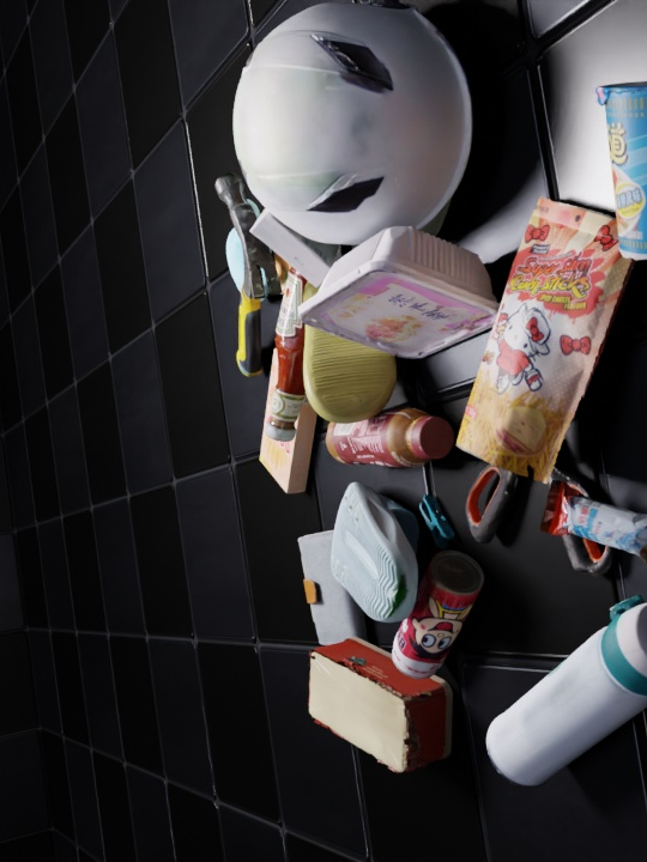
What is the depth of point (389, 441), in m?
1.058
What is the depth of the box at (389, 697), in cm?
112.8
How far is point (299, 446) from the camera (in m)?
1.303
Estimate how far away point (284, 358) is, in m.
1.182
